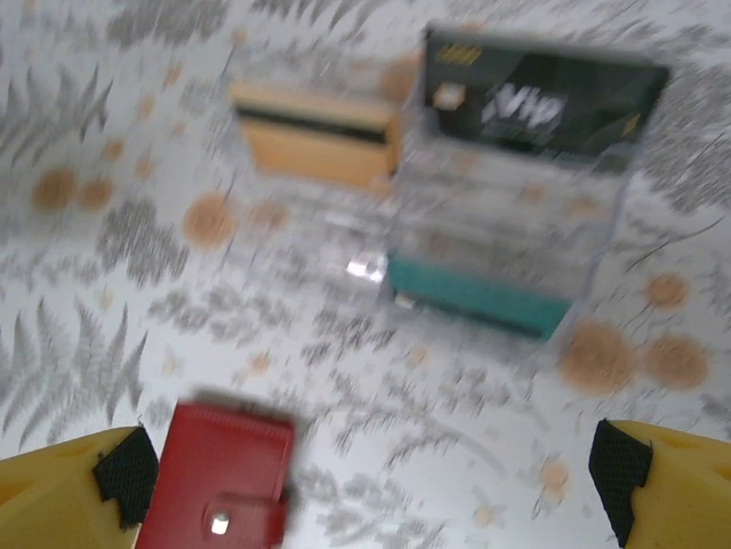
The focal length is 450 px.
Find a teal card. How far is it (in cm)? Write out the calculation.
Location: (480, 301)
Edge pixels: (388, 274), (560, 321)
Size in the image = √((560 − 388)² + (321 − 274)²) = 178 px
True size ≈ 9.0 cm
Distance = focal length × true size / size in the image = 450 × 9.0 / 178 = 22.8 cm
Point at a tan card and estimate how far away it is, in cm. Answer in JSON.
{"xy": [320, 146], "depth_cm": 22.7}
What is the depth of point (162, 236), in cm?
32.0
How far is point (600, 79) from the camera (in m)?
0.168
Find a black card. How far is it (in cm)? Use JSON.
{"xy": [547, 104], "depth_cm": 18.4}
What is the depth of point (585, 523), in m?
0.220
